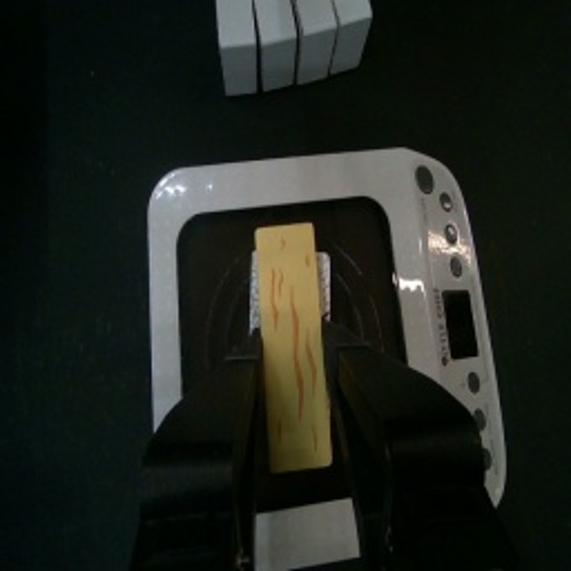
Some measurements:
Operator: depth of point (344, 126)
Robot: 218 mm
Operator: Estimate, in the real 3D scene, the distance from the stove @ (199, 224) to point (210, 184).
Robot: 17 mm
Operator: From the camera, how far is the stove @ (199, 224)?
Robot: 191 mm
